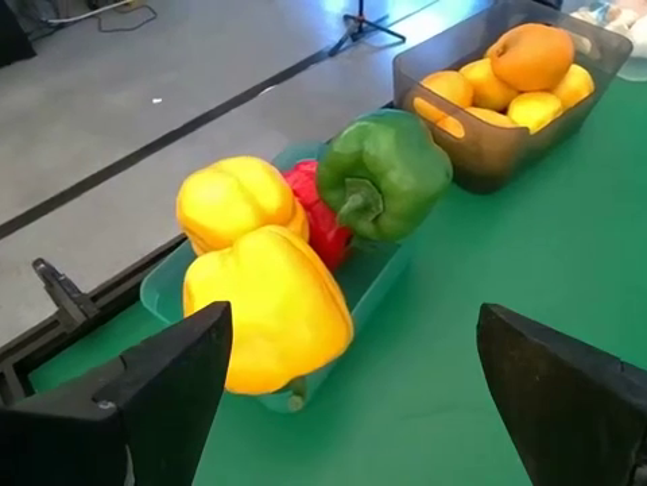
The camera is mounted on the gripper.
**What's the camera's distance to the spot at pixel (46, 257)?
[a] 0.86 m [b] 1.46 m**
b

**Report the depth value at the spot at pixel (587, 84).
[a] 1.29 m [b] 0.41 m [c] 0.73 m**
b

**Find which of the spot at pixel (223, 23) and the spot at pixel (124, 222) lies farther from the camera.
[a] the spot at pixel (223, 23) [b] the spot at pixel (124, 222)**
a

**What is the depth value of the spot at pixel (57, 173)?
[a] 1.71 m [b] 3.50 m**
a

